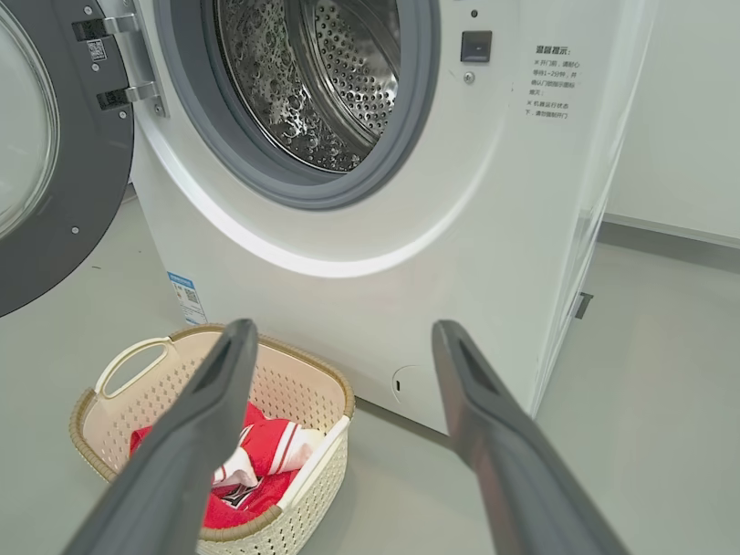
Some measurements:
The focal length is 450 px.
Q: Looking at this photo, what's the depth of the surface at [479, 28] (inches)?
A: Around 13.7 inches
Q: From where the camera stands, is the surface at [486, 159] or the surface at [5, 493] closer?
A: The surface at [486, 159]
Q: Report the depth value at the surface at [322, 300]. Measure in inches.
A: Around 21.2 inches
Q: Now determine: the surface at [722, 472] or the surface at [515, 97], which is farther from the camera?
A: The surface at [722, 472]
